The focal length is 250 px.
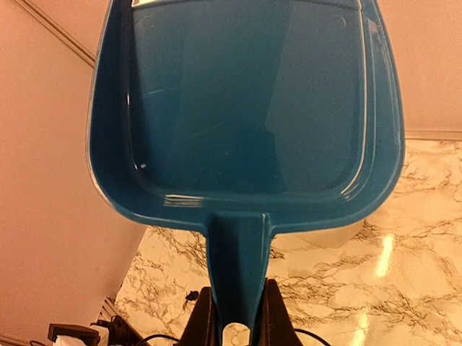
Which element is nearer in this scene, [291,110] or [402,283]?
[291,110]

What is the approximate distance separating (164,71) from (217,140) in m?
0.036

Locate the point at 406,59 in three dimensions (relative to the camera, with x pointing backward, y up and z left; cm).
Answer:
(-34.1, 20.6, -33.2)

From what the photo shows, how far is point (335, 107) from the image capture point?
0.088 meters

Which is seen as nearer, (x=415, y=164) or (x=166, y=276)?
(x=415, y=164)

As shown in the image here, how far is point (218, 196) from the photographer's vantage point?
0.310ft

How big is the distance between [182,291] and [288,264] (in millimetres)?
313

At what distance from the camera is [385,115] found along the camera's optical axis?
81mm

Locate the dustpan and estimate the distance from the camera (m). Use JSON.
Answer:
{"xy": [245, 108], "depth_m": 0.092}

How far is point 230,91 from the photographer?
9.2 cm

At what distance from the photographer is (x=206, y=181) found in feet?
0.312

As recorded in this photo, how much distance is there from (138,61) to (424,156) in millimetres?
576

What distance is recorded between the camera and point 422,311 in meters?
0.292

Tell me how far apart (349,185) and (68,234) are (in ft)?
2.897

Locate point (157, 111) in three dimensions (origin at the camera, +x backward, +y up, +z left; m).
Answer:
(-0.096, 0.024, 0.027)

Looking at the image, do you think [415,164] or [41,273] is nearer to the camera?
[415,164]

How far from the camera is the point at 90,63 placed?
2.408 feet

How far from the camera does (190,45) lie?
0.092 meters
